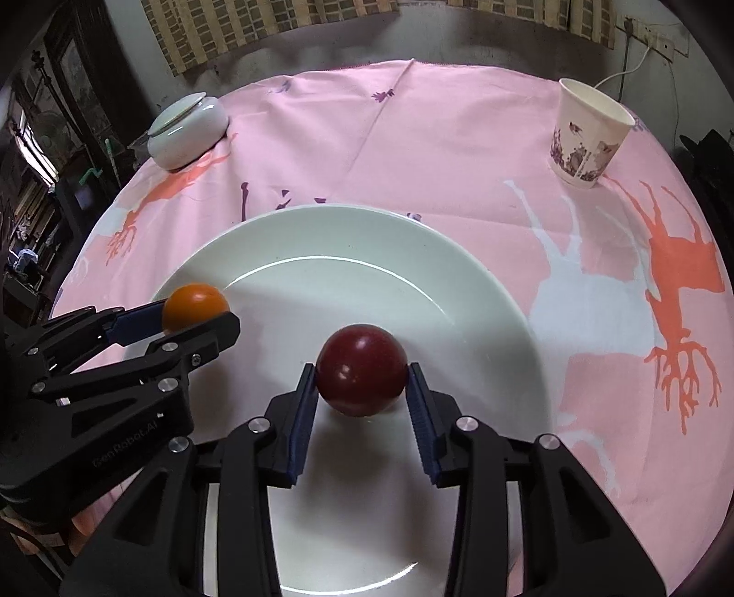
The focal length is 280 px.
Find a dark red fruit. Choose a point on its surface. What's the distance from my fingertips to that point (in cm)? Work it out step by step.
Where the fingertips would meet: pixel (366, 377), depth ~ 12.9 cm
Dark red fruit: pixel (363, 370), depth ~ 10.6 cm
Ahead = object depth - fingertip depth = 10.6 - 12.9 = -2.3 cm
Right of the fingertips ~ -0.1 cm
Down from the fingertips ~ -1.0 cm
Straight-line distance = sqrt(ahead**2 + right**2 + down**2) = sqrt((-2.3)**2 + (-0.1)**2 + (-1.0)**2) = 2.5 cm
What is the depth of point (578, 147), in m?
0.151
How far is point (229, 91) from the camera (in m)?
0.843
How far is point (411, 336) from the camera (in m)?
0.145
